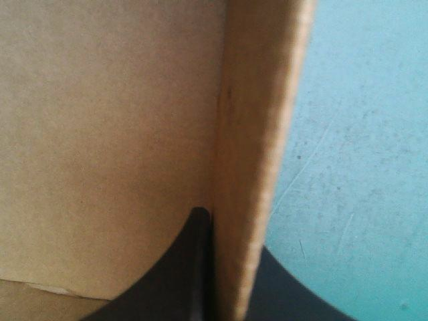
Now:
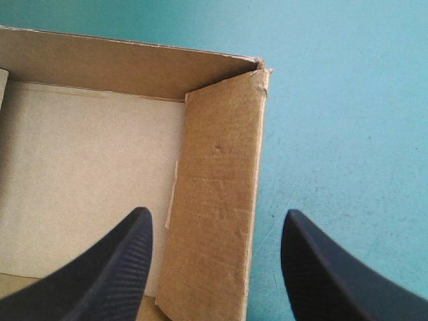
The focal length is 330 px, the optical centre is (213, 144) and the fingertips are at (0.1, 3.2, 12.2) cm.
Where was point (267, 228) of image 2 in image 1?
[291, 175]
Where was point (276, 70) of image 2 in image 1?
out of view
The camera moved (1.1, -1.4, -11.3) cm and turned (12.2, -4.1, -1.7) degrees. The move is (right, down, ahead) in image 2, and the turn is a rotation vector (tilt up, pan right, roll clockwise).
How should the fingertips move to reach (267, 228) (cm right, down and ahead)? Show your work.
Match in image 1: (291, 175)
Lens distortion: small
With the camera's turn undone = (291, 175) rotated by (-12.2, 4.1, 1.7) degrees = (319, 253)
Parallax in x = 319 - 267 = 52 px
Pixels from centre = 319 - 213 = 106 px
Depth = (focal length · move right - pixels from centre · move ahead) / parallax = (330 · 1.1 - 106 · (-11.3)) / 52 = (363 - (-1197.8)) / 52 = 1560.8 / 52 = 30.0 cm
Right of the camera = (x - centre x) · depth / focal length = (267 - 213) · 30.0 / 330 = 4.9 cm
Down from the camera = (y - centre y) · depth / focal length = (228 - 144) · 30.0 / 330 = 7.6 cm
Offset = (right, down, depth) - fingertips = (4.9, 7.6, 30.0) - (0.1, 3.2, 12.2) = (4.8, 4.4, 17.8) cm
Would the fingertips close on that exact spot? no
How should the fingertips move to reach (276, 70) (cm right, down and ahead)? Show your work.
Match in image 1: out of view, so can't triangulate
Estimated depth ≈ 32.4 cm
Right of the camera = (x - centre x) · depth / focal length = (276 - 213) · 32.4 / 330 = 6.2 cm
Down from the camera = (y - centre y) · depth / focal length = (70 - 144) · 32.4 / 330 = -7.3 cm
Offset = (right, down, depth) - fingertips = (6.2, -7.3, 32.4) - (0.1, 3.2, 12.2) = (6.1, -10.5, 20.2) cm
Would the fingertips close on that exact spot? no
